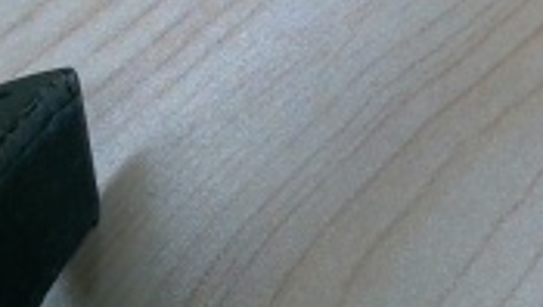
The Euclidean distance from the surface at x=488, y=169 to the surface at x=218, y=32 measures 4.9 cm.
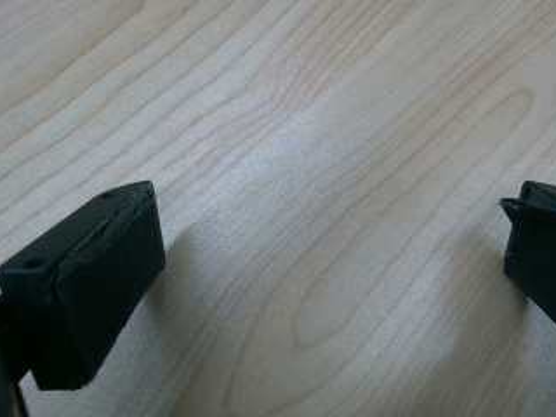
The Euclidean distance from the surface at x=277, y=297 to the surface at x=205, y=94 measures 6.9 cm.
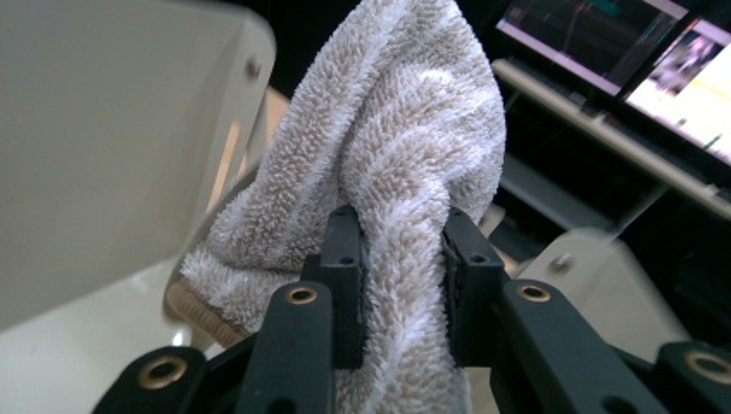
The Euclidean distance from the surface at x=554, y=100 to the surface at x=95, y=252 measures 164.6 cm.
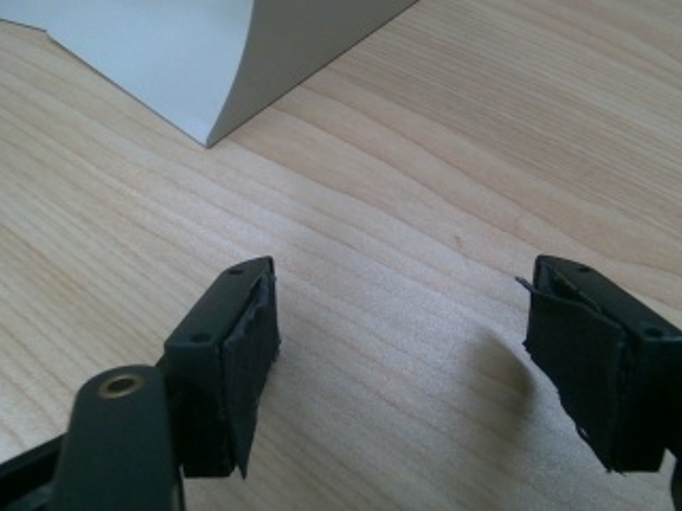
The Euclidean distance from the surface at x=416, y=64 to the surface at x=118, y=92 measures 10.0 cm.
